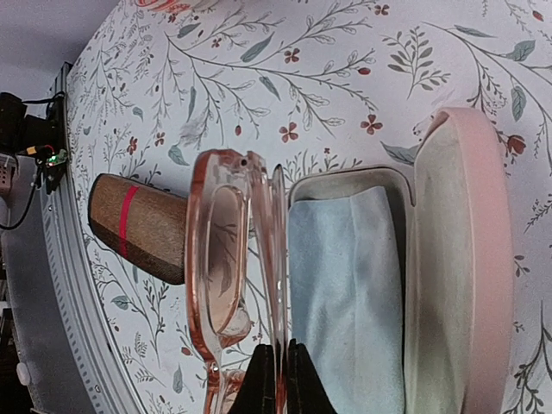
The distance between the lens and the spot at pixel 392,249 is 138 millimetres.
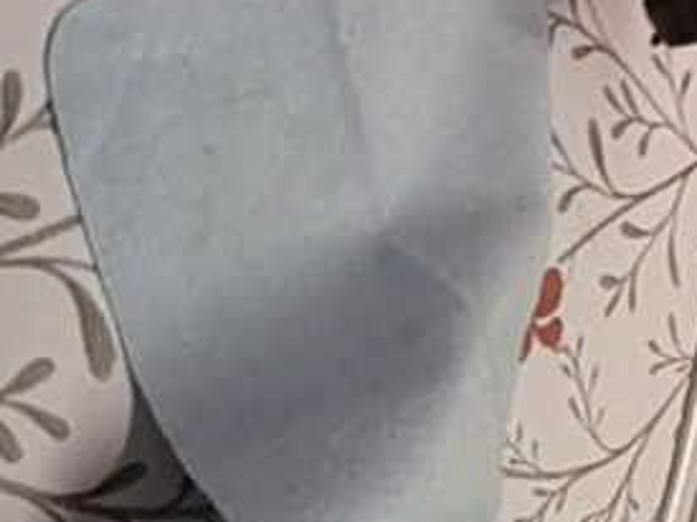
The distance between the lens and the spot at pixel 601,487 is 158 millimetres.
